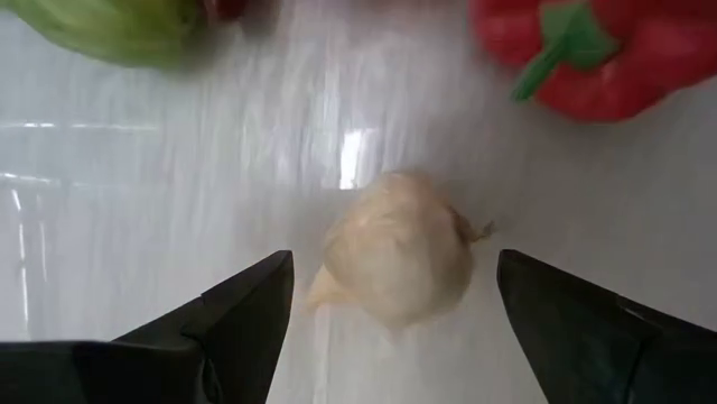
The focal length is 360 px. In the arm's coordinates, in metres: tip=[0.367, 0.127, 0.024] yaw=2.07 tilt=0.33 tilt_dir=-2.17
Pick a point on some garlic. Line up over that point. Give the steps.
Garlic: pixel (394, 244)
Spot straight below the gripper: (395, 268)
Offset right in the picture ≈ -0.001 m
Offset up in the picture ≈ 0.007 m
Picture right, in the arm's axes = (cos(yaw), sin(yaw)) = (cos(2.07), sin(2.07)) = (-0.479, 0.878)
Picture up, in the arm's axes = (-sin(yaw), cos(yaw)) = (-0.878, -0.479)
Move = offset right · picture right + offset up · picture up = -0.001 · (-0.479, 0.878) + 0.007 · (-0.878, -0.479) = (-0.006, -0.004) m
Target = tip + move = (0.367, 0.127) + (-0.006, -0.004) = (0.361, 0.123) m
Length of the move = √((-0.006)² + (-0.004)²) = 0.007 m
Lined up before moving (within 0.02 m)? 0.007 < 0.02, so yes
